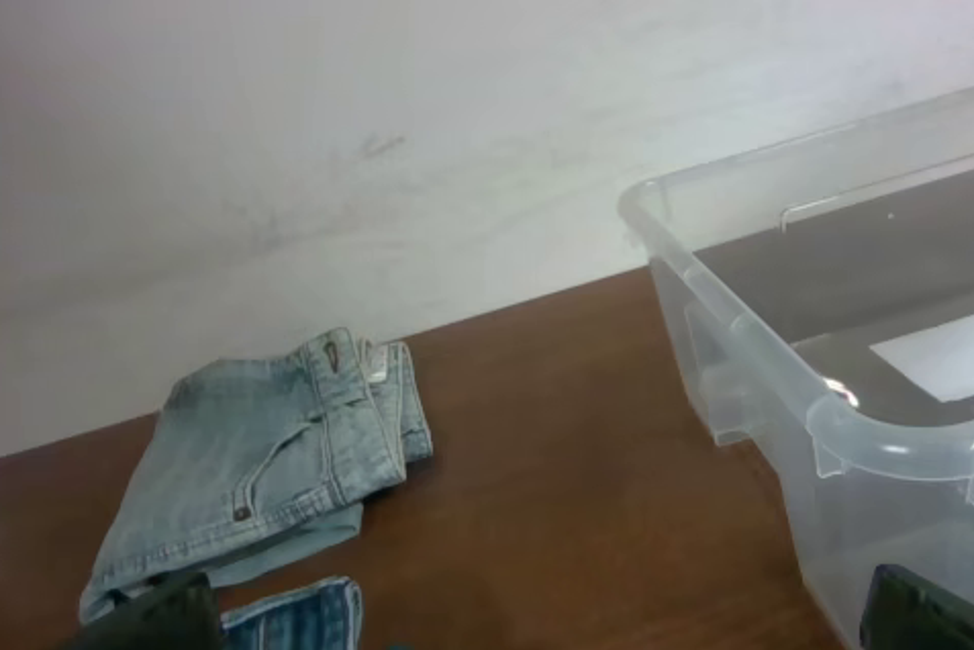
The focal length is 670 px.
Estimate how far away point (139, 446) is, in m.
0.581
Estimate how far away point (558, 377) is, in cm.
50.0
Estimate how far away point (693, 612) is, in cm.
29.4
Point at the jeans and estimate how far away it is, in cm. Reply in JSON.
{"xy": [293, 432], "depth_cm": 47.1}
